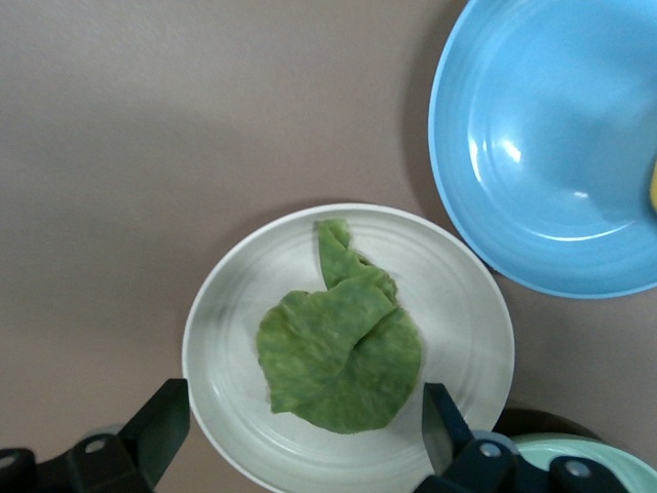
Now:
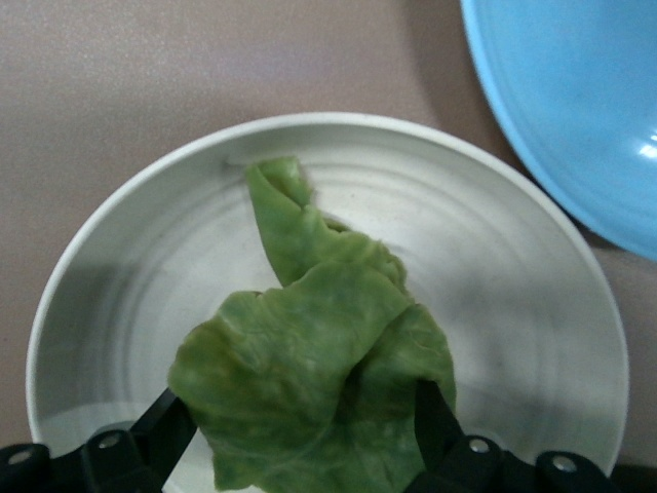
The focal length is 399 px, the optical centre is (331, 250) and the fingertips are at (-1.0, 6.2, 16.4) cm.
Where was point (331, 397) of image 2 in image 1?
[345, 354]
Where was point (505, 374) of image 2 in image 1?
[452, 349]
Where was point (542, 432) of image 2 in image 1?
[472, 385]
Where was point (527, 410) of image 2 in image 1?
[464, 371]
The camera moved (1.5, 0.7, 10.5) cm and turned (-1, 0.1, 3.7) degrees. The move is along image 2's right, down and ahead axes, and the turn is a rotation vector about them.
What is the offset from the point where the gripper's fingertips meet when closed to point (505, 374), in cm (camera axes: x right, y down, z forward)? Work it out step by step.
Match in image 1: (452, 349)
Lens distortion: small
With the camera's turn undone = (452, 349) rotated by (1, -0.1, -3.7) degrees = (457, 334)
Shift in x = 457 − 505 = -48 px
Pixels from centre = 457 − 331 = 126 px
Depth = (focal length × move right − pixels from centre × move ahead) / shift = (399 × 1.5 − 126 × 10.5) / (-48) = (598.5 − 1323) / (-48) = -724.5 / (-48) = 15.1 cm
Right of the camera = (x − centre x) × depth / focal length = (505 − 331) × 15.1 / 399 = 6.6 cm
Down from the camera = (y − centre y) × depth / focal length = (374 − 250) × 15.1 / 399 = 4.7 cm
From the fingertips = (right, down, depth) − fingertips = (6.6, 4.7, 15.1) − (-1.0, 6.2, 16.4) = (7.6, -1.5, -1.3) cm
Between the fingers? no
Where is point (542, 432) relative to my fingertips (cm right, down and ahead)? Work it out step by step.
Match in image 1: (472, 385)
Lens distortion: small
With the camera's turn undone = (472, 385) rotated by (1, -0.1, -3.7) degrees = (479, 368)
Shift in y = 368 − 432 = -64 px
Pixels from centre = 368 − 250 = 118 px
Depth = (focal length × move down − pixels from centre × move ahead) / shift = (399 × 0.7 − 118 × 10.5) / (-64) = (279.3 − 1239) / (-64) = -959.7 / (-64) = 15.0 cm
Right of the camera = (x − centre x) × depth / focal length = (542 − 331) × 15.0 / 399 = 7.9 cm
Down from the camera = (y − centre y) × depth / focal length = (432 − 250) × 15.0 / 399 = 6.8 cm
From the fingertips = (right, down, depth) − fingertips = (7.9, 6.8, 15.0) − (-1.0, 6.2, 16.4) = (8.9, 0.6, -1.4) cm
Between the fingers? no
